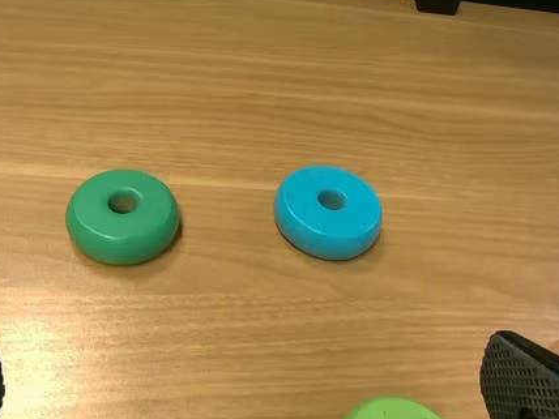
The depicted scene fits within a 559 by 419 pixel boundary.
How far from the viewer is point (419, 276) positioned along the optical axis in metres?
0.290

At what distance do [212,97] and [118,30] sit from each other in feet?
0.392

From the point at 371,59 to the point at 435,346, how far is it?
0.291 m

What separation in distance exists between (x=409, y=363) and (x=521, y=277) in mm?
102

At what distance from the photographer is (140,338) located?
228 mm

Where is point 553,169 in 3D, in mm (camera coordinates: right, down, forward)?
(202, -30, 394)

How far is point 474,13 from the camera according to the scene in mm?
598

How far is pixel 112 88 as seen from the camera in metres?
0.360

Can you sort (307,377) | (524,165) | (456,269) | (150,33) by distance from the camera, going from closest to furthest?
1. (307,377)
2. (456,269)
3. (524,165)
4. (150,33)

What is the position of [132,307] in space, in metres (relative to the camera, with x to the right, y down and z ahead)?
(-0.070, 0.046, 0.239)

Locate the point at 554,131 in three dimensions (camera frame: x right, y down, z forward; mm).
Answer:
(225, -65, 435)

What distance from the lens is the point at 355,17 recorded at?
529mm

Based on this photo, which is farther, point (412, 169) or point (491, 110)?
point (491, 110)

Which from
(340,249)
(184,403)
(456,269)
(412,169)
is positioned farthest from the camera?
(412,169)

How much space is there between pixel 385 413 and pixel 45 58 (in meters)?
0.336

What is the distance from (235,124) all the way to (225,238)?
10.7 cm

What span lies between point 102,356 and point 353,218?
5.76 inches

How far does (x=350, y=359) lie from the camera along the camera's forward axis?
24.3 cm

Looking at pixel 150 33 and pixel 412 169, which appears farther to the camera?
pixel 150 33

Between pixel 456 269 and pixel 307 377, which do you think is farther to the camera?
pixel 456 269

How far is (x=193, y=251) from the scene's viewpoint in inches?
10.63

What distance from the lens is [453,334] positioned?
266 millimetres

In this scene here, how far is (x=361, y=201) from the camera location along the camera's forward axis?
11.60 inches
